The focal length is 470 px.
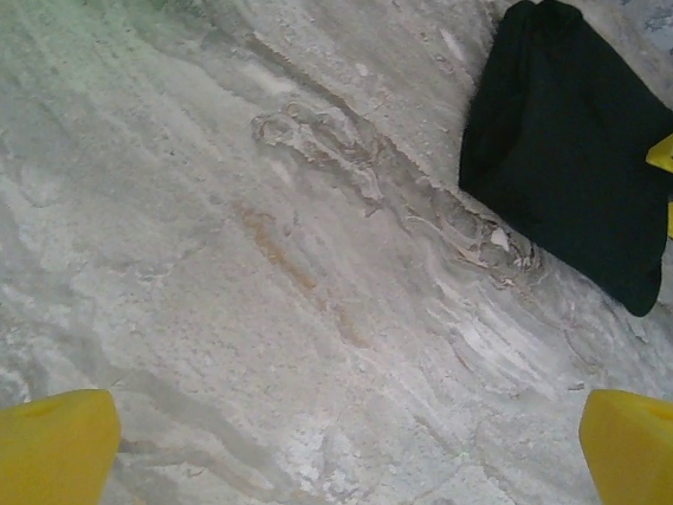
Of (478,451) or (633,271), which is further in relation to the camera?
(633,271)

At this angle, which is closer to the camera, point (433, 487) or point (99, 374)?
point (99, 374)

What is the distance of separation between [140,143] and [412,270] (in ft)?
0.642

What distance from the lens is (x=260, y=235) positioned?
282 millimetres

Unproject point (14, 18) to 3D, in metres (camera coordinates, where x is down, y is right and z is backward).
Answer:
(-0.121, -0.166, -0.237)

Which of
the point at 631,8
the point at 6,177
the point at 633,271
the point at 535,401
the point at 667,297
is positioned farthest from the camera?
the point at 631,8

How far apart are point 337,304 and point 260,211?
3.02 inches

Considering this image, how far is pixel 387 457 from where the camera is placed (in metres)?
0.296

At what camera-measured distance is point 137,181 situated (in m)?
0.252

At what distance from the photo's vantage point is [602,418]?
0.087 metres

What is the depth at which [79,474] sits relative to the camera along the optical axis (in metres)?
0.084

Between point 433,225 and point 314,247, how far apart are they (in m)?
0.106

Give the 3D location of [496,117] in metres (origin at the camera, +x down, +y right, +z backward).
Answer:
(-0.116, 0.137, -0.394)

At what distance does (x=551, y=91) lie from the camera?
0.397m

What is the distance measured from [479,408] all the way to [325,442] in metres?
0.129

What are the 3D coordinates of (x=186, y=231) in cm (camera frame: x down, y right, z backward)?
(-1.2, -8.4, -26.0)

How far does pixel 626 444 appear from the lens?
0.080 meters

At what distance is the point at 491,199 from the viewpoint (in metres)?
0.375

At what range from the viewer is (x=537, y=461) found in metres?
0.361

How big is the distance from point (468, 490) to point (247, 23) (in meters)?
0.353

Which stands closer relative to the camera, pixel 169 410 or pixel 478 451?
pixel 169 410

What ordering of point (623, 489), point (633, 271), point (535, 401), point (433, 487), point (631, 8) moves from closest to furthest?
point (623, 489) < point (433, 487) < point (535, 401) < point (633, 271) < point (631, 8)

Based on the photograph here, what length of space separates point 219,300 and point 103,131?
111 millimetres
